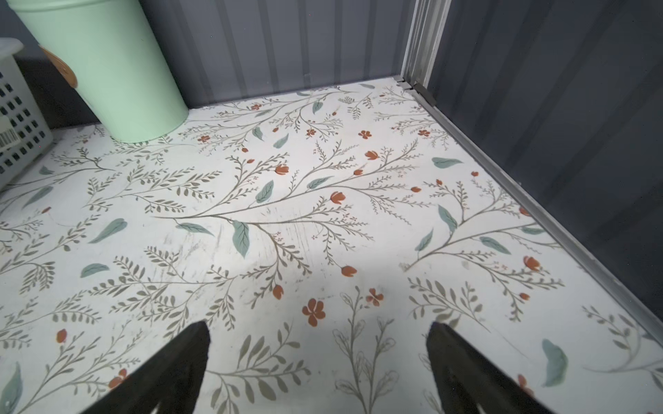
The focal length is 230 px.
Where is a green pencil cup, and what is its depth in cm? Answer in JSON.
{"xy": [95, 36], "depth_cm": 23.8}
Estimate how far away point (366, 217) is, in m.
0.225
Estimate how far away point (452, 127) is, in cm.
31.4
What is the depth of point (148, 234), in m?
0.221
